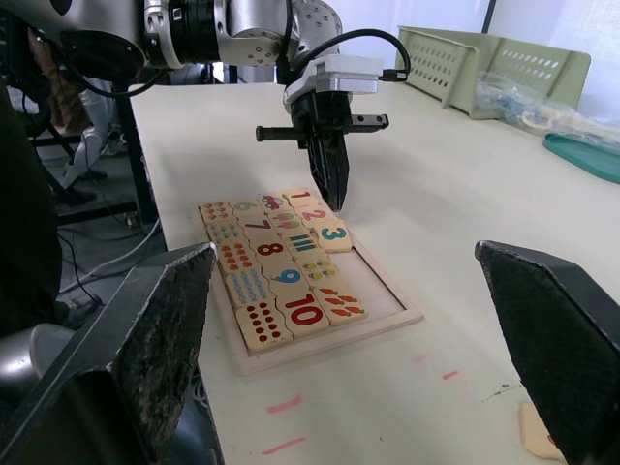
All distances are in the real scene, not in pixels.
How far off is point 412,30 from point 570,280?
32.58 inches

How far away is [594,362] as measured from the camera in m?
0.06

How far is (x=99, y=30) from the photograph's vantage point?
0.30 meters

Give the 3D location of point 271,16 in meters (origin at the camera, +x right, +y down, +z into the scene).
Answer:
(-0.030, -0.179, 0.317)

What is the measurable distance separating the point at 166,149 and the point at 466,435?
1.437 feet

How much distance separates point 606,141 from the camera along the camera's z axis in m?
0.55

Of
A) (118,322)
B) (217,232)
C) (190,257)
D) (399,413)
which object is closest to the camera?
(118,322)

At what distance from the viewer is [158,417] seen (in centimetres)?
6.6

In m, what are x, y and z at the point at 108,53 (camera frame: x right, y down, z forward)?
(-0.172, -0.151, 0.324)

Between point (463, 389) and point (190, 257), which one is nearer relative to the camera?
point (190, 257)

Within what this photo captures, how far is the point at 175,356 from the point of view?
2.94 inches

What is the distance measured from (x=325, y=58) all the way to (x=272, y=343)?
210mm

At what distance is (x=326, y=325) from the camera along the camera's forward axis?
24.3cm

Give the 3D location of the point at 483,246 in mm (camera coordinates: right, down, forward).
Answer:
(45, 5, 95)

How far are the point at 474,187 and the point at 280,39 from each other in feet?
0.87

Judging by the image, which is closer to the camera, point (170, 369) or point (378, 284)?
point (170, 369)

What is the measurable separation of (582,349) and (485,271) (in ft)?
0.11

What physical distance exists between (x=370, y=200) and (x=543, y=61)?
0.62m

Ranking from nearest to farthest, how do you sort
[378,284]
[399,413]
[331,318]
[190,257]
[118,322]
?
1. [118,322]
2. [190,257]
3. [399,413]
4. [331,318]
5. [378,284]

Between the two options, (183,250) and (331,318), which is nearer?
(183,250)

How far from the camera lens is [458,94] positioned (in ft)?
2.21

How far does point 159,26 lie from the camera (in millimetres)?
323

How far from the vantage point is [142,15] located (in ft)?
1.07
